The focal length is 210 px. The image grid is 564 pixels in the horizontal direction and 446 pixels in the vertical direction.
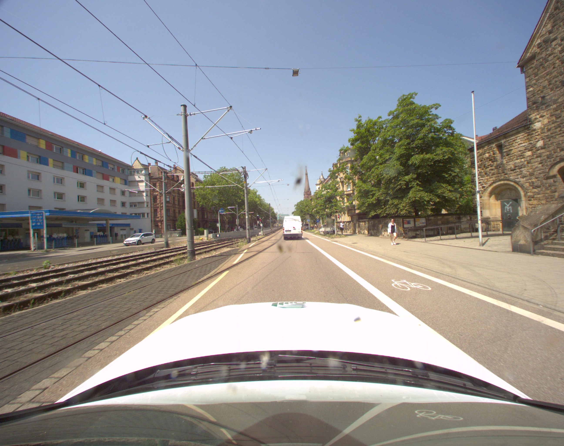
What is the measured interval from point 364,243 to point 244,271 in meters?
11.1

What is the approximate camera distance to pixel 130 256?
49.5 ft

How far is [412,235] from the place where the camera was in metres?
16.8

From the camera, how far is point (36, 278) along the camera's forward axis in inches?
334

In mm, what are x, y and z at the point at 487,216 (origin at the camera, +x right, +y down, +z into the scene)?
(15449, -399, 16182)

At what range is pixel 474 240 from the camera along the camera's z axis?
1259 centimetres

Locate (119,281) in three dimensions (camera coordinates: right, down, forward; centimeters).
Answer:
(-565, 199, 717)

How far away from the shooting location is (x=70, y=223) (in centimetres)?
3955

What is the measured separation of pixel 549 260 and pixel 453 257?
2.42m

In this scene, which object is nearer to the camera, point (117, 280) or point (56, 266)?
point (117, 280)

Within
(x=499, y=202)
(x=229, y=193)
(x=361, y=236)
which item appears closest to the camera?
(x=499, y=202)

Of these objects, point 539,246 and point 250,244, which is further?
point 250,244

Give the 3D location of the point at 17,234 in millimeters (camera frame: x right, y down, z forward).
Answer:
(-40147, 1834, 31616)

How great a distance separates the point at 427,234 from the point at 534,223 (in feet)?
29.6

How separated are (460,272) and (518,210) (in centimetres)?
1372

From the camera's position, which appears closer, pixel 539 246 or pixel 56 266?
pixel 539 246

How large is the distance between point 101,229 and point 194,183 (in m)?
32.2

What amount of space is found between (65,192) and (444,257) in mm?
56491

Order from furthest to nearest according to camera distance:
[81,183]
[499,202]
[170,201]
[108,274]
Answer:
1. [170,201]
2. [81,183]
3. [499,202]
4. [108,274]

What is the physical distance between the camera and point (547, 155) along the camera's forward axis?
12307 mm

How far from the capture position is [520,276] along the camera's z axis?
533 centimetres

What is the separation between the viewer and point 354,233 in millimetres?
27782

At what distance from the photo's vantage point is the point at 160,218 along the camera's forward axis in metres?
55.7
